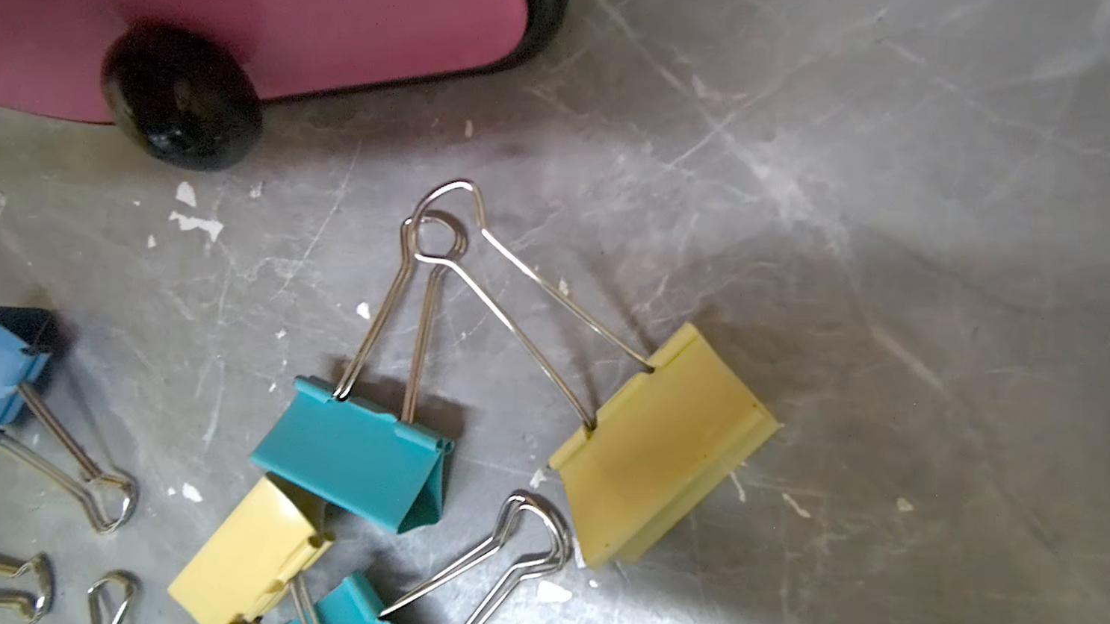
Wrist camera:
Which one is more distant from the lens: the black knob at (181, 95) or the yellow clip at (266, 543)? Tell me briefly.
The yellow clip is farther.

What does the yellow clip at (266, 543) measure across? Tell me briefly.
roughly 1.1 in

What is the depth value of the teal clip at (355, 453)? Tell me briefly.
5.5 in.

